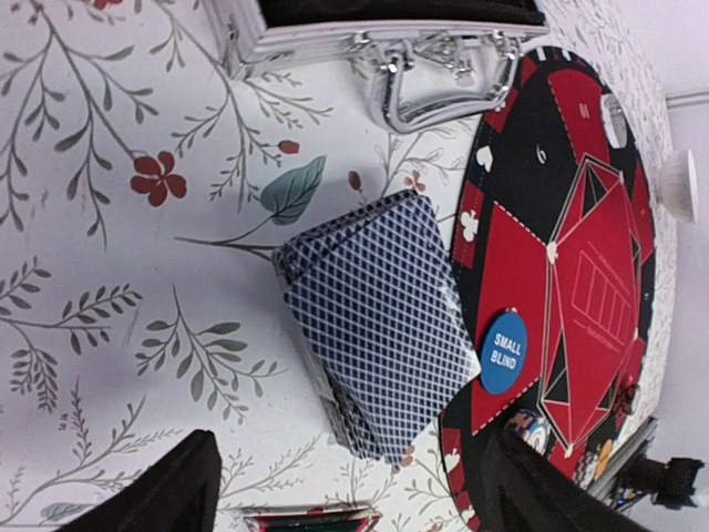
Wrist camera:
For this image, determine the depth of the point at (429, 154). I need it in mm.
Answer:
174 mm.
For this image, determine the depth of the point at (515, 140). I need it in mm.
Answer:
210 mm.
For this image, determine the depth of the point at (571, 408). I need it in mm.
Answer:
275 mm.
For this image, determine the depth of the point at (352, 234). I need it in mm.
Answer:
123 mm.
For this image, determine the depth of the point at (319, 297). I need it in mm.
Answer:
112 mm.
For this image, determine the depth of the point at (640, 220). I need it in mm.
Answer:
381 mm.
How far off is the point at (264, 336) from whoever took this picture? I need it in mm.
Answer:
132 mm.
how far between the point at (352, 234) and the point at (429, 154)
I need it in mm.
Answer:
76 mm.
